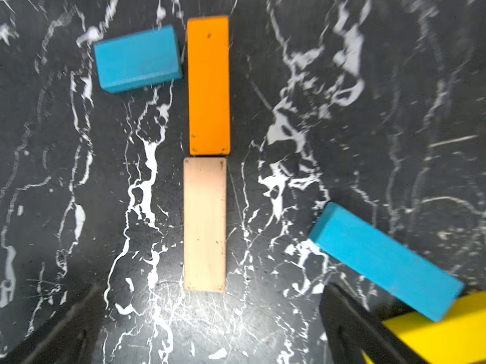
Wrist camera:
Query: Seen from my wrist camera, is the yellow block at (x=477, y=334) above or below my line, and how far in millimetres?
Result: 78 mm down
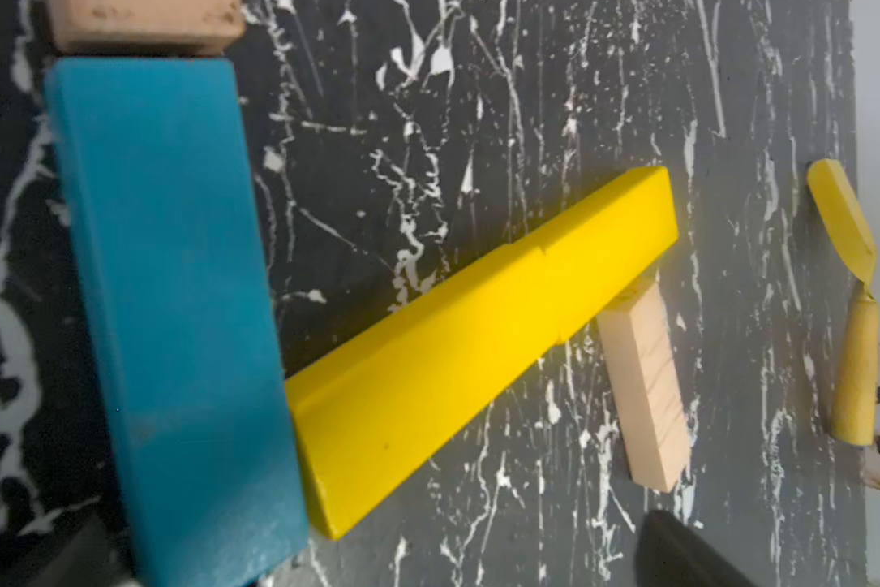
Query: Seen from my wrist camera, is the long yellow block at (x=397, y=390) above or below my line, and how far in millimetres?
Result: 3 mm up
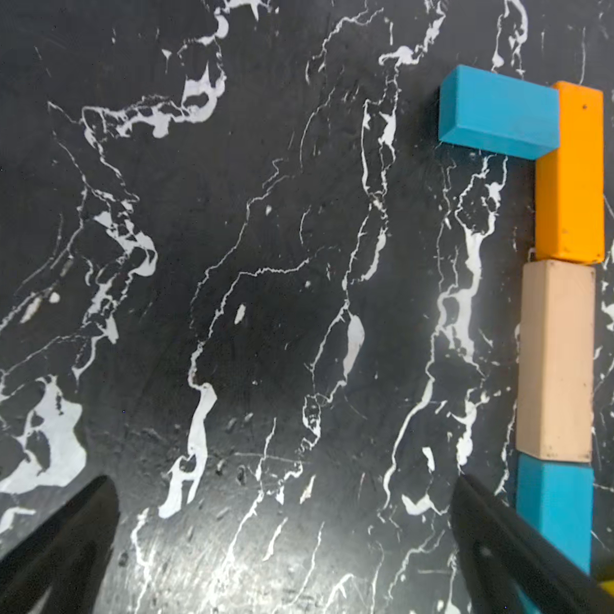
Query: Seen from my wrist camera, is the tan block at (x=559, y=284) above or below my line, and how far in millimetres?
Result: 18 mm up
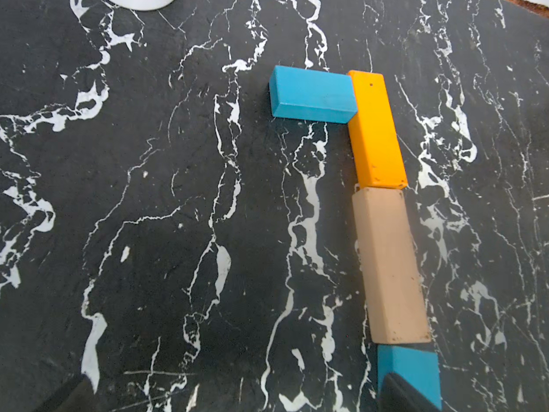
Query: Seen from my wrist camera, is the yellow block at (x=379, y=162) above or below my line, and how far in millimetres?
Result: 32 mm up
